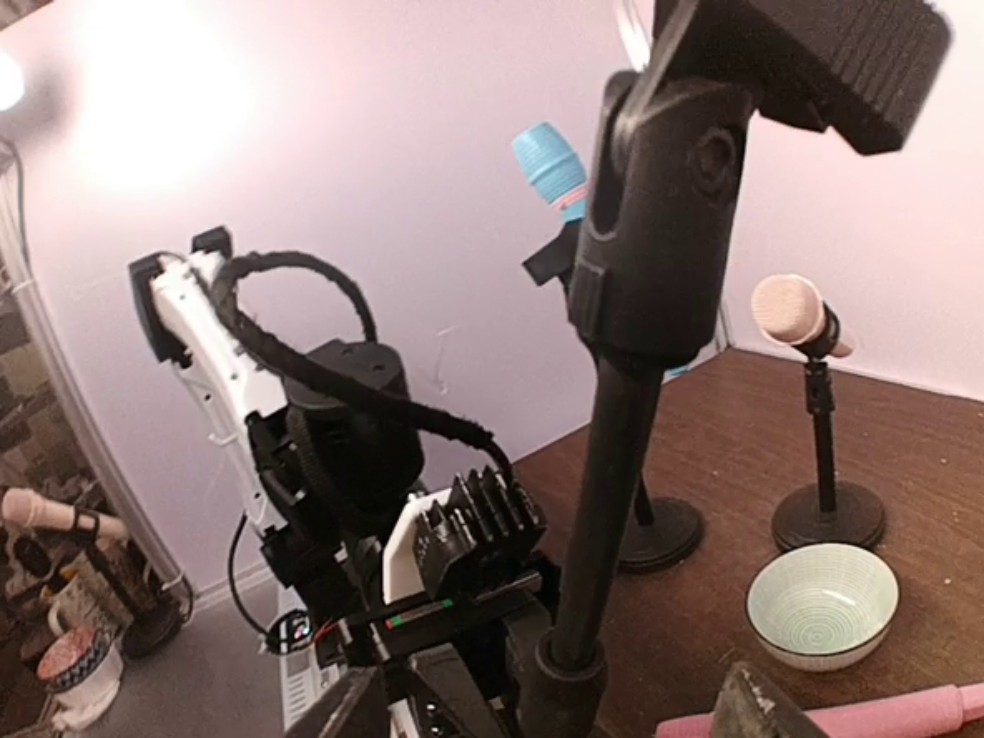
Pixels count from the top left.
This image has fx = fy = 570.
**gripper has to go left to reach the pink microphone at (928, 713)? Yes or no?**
No

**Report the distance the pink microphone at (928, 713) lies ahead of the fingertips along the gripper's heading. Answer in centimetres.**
About 8.9 centimetres, forward only.

